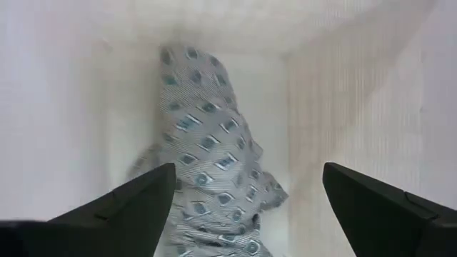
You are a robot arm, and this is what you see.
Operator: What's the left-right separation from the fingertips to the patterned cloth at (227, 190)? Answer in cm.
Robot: left 1.4 cm
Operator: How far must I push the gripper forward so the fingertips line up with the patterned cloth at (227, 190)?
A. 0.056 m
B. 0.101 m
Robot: B
